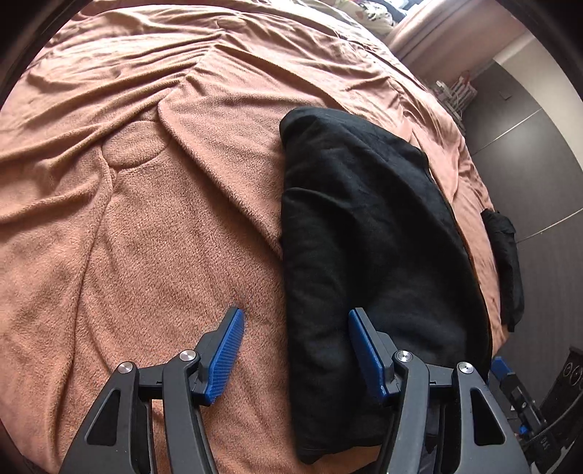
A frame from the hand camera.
The estimated depth of pixel <460, 271> from the camera is 0.14 m.
Judging by eye, pixel <319, 175> is 0.14 m from the camera.
From the lens, pixel <194, 109> is about 0.15 m away.
From the lens, pixel <169, 79> is about 0.15 m away.
